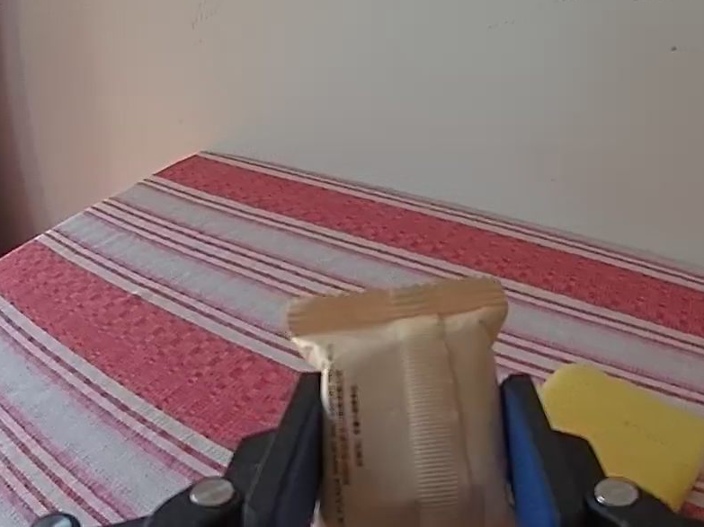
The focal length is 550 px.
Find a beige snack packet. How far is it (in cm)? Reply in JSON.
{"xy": [416, 525], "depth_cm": 9.2}
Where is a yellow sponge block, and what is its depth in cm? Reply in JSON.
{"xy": [646, 441], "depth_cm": 16.6}
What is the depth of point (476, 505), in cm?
9.3
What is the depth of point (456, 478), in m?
0.095
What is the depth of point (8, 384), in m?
0.201
